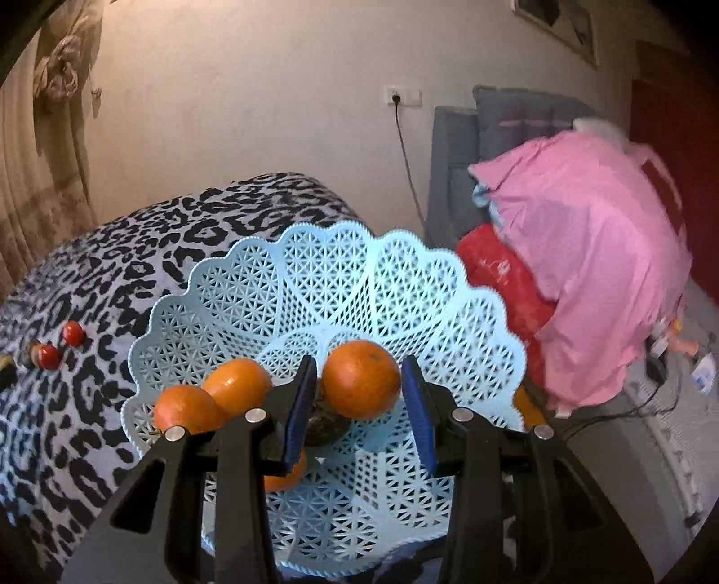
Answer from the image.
Edge to edge, how wide is the orange at <360, 376>? -> Around 1.3 inches.
The orange at <360, 376> — depth? -> Around 4.2 inches.
Give the depth of the light blue lattice basket at <313, 290> relative to the camera. -> Around 8.4 inches.
What's the depth to the pink blanket at <583, 215>? -> Around 22.8 inches.
